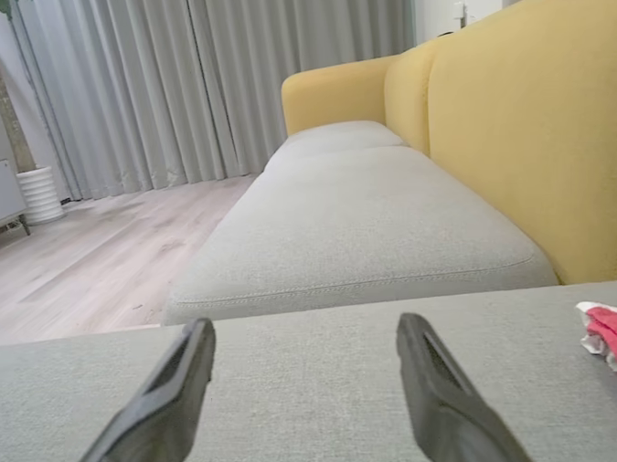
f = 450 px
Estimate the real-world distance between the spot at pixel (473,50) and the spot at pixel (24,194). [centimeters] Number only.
286
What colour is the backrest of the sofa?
The backrest of the sofa is yellow.
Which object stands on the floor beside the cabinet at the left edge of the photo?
A ribbed white pot
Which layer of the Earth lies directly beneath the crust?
The mantle
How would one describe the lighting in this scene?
The scene is brightly and evenly lit, with only soft shadows.
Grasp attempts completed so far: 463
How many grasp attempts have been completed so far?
463 grasp attempts
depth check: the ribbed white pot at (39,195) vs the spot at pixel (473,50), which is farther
ribbed white pot at (39,195)
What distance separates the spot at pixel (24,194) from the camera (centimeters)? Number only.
290
